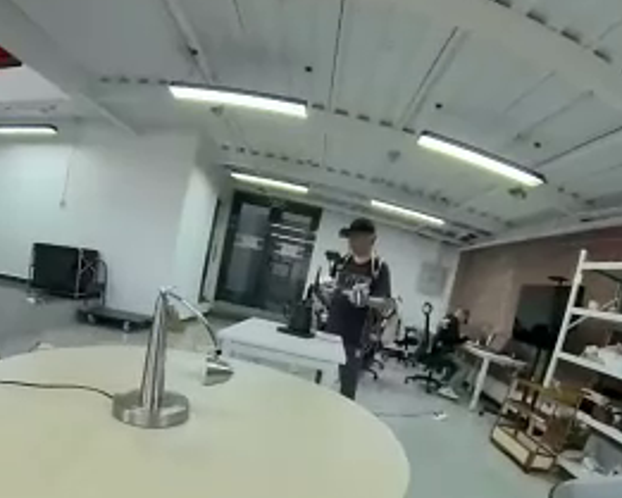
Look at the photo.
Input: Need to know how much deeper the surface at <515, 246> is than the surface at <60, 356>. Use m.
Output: 4.43 m
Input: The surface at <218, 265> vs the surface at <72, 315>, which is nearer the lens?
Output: the surface at <72, 315>
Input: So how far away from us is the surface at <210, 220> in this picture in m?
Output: 6.07 m
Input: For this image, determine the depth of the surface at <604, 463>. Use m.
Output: 1.99 m
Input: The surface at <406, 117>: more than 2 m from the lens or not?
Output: yes
